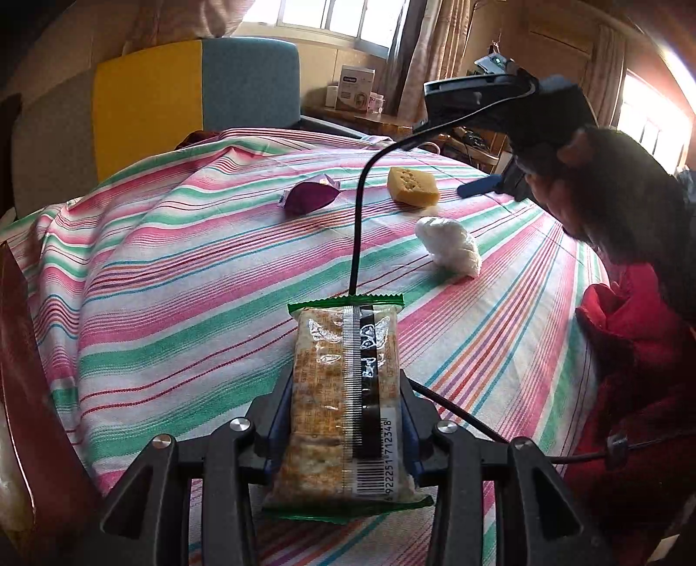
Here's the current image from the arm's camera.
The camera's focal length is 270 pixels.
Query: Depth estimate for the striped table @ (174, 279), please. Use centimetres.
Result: 15.9 cm
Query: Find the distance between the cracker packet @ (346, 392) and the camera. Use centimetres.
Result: 9.4 cm
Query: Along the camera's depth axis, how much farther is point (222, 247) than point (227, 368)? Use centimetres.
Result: 6.9 cm
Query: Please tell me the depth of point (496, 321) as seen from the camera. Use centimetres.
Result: 17.9 cm
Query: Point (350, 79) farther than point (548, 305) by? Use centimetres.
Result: 67.0 cm
